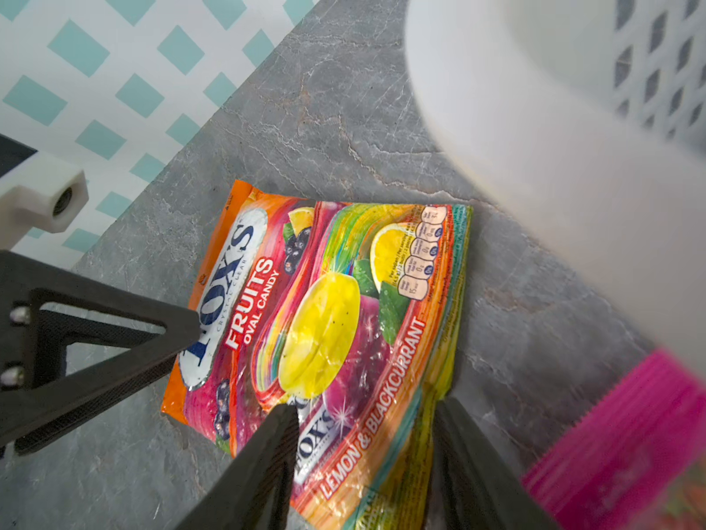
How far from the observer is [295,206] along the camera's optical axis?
0.546 ft

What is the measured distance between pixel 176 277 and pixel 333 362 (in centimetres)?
17.1

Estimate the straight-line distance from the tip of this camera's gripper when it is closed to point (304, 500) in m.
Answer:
0.044

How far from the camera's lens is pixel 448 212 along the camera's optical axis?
12.8 centimetres

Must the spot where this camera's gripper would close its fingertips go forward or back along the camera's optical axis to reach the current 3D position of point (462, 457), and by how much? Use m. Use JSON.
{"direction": "back", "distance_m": 0.020}

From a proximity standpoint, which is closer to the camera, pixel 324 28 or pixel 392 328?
pixel 392 328

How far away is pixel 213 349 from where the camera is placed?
0.518ft

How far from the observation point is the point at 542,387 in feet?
0.344

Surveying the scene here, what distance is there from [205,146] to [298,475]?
0.876ft

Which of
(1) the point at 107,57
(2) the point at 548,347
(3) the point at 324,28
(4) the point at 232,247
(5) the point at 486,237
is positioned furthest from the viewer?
(1) the point at 107,57

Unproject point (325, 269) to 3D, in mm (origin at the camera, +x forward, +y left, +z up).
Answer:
(141, 13, -2)

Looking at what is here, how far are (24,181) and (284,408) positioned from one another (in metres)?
0.175

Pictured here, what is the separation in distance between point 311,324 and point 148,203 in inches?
10.03

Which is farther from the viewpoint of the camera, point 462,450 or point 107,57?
point 107,57

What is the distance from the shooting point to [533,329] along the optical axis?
11.2 cm

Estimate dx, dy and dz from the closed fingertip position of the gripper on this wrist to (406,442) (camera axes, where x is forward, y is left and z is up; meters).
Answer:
(0.010, -0.014, -0.011)

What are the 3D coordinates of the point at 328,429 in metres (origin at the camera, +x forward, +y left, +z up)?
(0.116, 0.009, -0.059)

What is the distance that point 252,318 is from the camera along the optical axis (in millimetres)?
151

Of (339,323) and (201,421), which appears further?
(201,421)

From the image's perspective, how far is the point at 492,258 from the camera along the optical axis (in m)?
0.128

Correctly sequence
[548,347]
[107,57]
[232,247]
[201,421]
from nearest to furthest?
[548,347] < [201,421] < [232,247] < [107,57]

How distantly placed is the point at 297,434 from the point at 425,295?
6.5 cm

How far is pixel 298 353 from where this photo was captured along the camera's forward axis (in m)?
0.132

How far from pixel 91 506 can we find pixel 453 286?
257mm

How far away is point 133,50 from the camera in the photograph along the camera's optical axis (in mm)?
280

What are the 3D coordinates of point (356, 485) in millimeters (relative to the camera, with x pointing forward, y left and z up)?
(108, -1, -73)

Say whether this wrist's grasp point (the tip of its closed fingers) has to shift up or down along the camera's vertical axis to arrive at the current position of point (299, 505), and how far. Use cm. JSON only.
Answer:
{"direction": "down", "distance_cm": 3.5}
